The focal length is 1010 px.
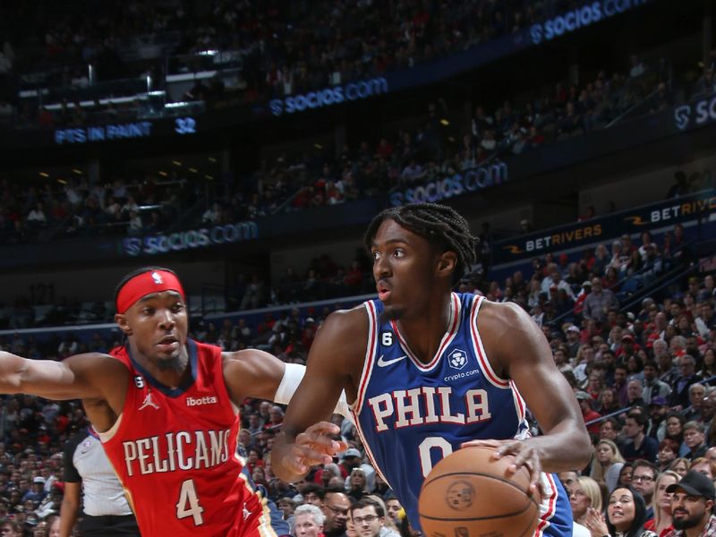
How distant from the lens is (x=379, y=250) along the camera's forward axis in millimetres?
3602

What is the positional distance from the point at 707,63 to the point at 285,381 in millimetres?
16083

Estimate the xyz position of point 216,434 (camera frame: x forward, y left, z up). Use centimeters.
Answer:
(450, 63, -74)

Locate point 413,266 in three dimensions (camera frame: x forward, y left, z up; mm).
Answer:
(3562, -194, 8)

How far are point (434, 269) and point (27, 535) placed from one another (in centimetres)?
795

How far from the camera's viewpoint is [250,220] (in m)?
24.7

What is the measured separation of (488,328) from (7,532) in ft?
24.5

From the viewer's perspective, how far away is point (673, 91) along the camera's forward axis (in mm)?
17531

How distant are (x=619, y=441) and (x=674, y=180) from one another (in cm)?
1162

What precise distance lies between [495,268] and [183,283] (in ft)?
38.3

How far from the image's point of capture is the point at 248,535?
4.50 meters

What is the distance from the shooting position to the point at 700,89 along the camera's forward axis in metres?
16.9

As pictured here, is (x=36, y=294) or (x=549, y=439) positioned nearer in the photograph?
(x=549, y=439)

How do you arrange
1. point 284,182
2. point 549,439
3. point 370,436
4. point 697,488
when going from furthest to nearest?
point 284,182 → point 697,488 → point 370,436 → point 549,439

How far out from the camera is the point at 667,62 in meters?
18.1

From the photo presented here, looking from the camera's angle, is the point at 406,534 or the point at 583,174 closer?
the point at 406,534

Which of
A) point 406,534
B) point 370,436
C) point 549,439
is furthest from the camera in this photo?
point 406,534

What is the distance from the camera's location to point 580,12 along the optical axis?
1967 cm

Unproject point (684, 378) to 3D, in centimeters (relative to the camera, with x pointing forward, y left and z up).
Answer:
(1045, -338, -113)

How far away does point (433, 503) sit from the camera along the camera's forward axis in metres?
2.97

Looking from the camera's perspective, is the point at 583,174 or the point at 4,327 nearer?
the point at 583,174

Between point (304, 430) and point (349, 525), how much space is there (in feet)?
12.9

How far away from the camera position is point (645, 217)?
17703mm
